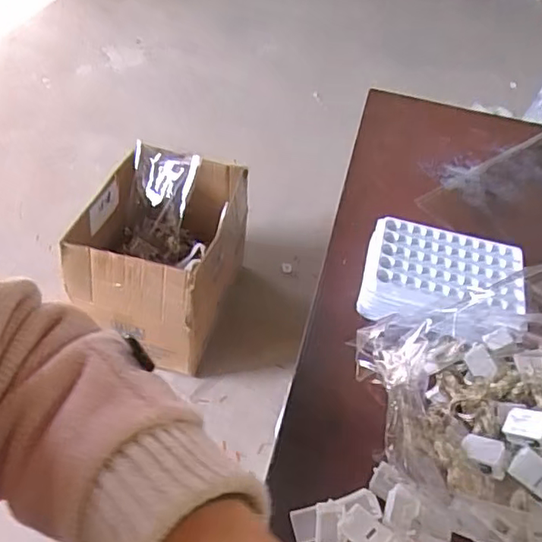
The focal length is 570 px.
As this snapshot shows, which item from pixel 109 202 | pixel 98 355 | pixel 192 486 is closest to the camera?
pixel 192 486

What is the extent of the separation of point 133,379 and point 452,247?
12.58 inches

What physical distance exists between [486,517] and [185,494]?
0.204 meters

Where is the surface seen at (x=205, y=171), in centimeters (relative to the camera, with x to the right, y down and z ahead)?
(-15.5, -23.6, 134.1)

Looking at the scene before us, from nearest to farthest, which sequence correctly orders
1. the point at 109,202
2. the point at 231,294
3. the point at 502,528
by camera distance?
1. the point at 502,528
2. the point at 109,202
3. the point at 231,294

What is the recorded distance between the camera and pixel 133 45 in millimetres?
2338

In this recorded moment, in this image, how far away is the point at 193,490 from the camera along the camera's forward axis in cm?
23.2

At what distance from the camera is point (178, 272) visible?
1.059 metres

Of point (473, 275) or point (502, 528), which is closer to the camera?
point (502, 528)

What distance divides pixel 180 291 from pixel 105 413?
0.805m

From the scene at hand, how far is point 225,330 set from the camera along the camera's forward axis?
1.389m

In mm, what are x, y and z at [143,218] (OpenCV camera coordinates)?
(-293, -121, 1296)

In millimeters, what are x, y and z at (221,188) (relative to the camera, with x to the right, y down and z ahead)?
(-116, -193, 1327)

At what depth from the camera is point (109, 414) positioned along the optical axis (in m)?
0.272

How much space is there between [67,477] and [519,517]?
253 millimetres

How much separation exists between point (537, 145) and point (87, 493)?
2.119ft

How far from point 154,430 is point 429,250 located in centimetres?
31.4

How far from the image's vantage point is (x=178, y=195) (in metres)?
1.274

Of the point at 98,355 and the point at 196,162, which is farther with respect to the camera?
the point at 196,162

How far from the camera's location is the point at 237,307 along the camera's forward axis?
139.8 cm

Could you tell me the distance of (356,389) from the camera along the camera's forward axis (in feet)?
1.379

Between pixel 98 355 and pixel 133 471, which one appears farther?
pixel 98 355

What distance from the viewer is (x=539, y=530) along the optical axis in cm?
32.8
